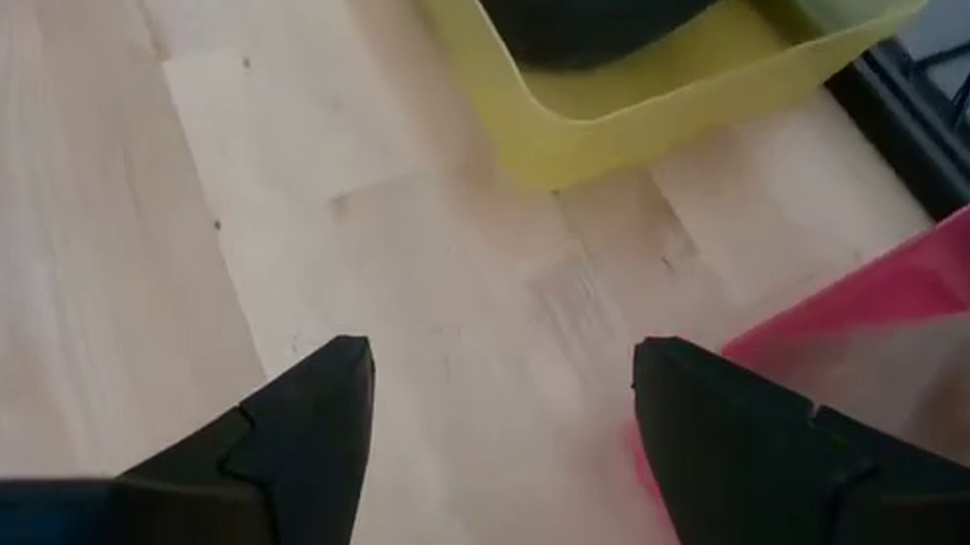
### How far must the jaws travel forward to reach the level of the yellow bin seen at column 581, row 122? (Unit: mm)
131 mm.

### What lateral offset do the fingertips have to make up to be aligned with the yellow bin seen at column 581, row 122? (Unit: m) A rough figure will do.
Right 0.04 m.

